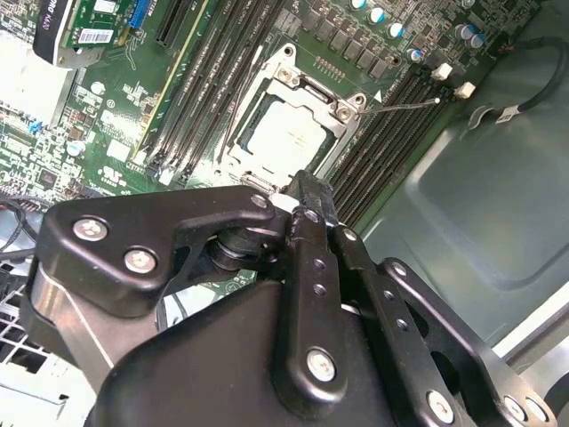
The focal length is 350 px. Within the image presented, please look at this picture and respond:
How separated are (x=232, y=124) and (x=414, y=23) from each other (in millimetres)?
133

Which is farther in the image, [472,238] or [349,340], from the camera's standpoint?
[472,238]

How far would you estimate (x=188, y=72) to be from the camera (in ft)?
0.728

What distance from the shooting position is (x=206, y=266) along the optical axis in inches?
4.15

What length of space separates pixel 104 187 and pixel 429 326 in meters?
0.240

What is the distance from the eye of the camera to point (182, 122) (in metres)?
0.236

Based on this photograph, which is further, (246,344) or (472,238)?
(472,238)

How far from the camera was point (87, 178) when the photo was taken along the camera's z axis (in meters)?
0.254

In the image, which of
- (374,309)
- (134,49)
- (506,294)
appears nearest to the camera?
(374,309)

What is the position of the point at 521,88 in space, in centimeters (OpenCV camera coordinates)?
(13.9, -7.2, 20.3)

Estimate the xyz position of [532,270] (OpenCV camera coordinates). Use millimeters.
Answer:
(104, 25, 144)

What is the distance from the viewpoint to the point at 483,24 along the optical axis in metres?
0.221

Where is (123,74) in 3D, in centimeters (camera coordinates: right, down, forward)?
(-10.3, -8.9, 22.5)

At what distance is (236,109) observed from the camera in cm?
23.6

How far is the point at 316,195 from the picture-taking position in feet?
0.496

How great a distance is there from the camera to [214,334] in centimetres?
6.8

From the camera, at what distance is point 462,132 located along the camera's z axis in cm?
23.6

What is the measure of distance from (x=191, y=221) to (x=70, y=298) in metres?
0.032

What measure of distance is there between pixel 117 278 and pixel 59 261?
0.013 meters

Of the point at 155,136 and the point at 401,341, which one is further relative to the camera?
the point at 155,136

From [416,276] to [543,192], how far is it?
3.54 inches

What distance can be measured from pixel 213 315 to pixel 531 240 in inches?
5.84

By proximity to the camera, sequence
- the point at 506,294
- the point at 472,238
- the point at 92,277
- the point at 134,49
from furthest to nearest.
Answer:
the point at 134,49
the point at 472,238
the point at 506,294
the point at 92,277
